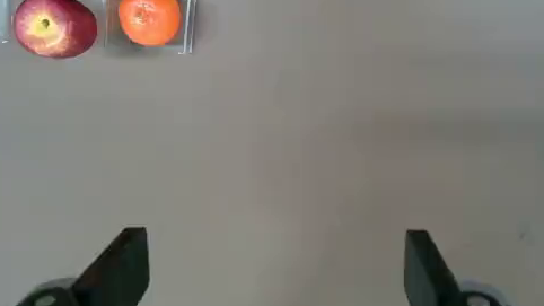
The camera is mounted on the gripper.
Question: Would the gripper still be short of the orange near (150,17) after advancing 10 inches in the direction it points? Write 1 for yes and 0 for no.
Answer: 1

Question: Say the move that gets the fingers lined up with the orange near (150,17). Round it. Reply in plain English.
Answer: Translate 7 inches to the left and 4 inches up.

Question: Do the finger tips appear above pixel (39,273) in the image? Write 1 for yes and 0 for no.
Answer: 1.

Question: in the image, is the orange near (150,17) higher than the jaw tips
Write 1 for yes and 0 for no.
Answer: 1.

